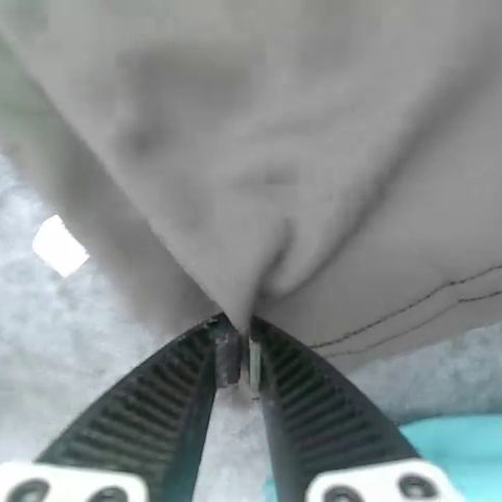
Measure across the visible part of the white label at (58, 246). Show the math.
Physical size ≈ 1.7 cm
Edges: (40, 228), (79, 267)
Size in pixels = √((79 − 40)² + (267 − 228)²) = 55 px
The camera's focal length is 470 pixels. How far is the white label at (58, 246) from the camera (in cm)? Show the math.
Distance from the camera = focal length × physical size ÷ size in pixels = 470 × 1.7 ÷ 55 = 14.5 cm
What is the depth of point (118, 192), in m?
0.139
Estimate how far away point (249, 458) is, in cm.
19.3
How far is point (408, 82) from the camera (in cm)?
11.0
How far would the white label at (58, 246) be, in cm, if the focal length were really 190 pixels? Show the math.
Distance from the camera = focal length × physical size ÷ size in pixels = 190 × 1.7 ÷ 55 = 5.9 cm
